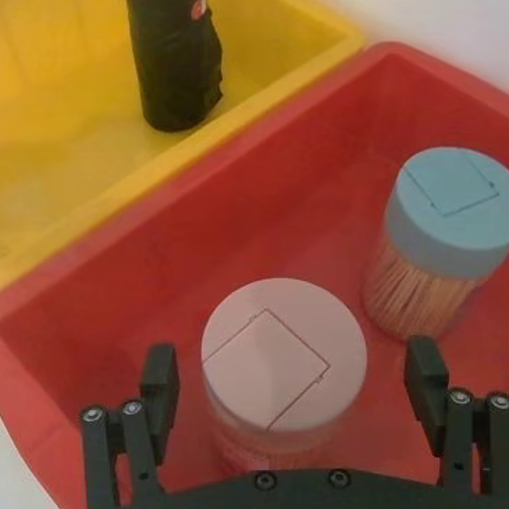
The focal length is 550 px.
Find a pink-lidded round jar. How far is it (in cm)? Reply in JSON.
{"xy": [280, 370], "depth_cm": 15.6}
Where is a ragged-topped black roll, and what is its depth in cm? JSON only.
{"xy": [168, 15], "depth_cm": 26.7}
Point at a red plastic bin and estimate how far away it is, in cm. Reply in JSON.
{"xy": [98, 278], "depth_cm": 20.3}
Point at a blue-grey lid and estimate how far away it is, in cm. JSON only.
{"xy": [462, 202], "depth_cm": 19.9}
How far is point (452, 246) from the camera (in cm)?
19.0
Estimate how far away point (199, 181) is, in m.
0.220
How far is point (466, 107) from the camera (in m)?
0.272
